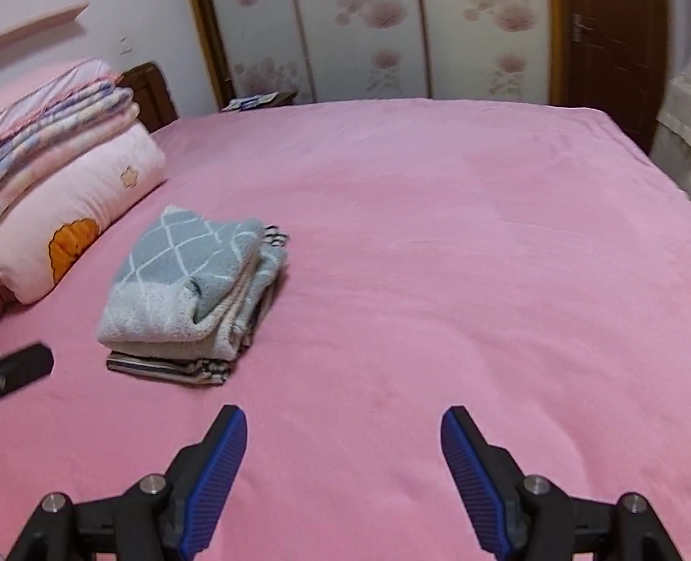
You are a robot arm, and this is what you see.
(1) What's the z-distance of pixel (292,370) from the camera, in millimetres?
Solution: 420
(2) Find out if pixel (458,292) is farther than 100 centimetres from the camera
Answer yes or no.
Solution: No.
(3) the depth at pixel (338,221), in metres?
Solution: 0.660
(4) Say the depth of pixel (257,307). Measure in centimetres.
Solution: 50.5
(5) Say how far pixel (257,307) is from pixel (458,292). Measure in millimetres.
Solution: 278
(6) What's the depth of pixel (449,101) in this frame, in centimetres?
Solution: 126.8
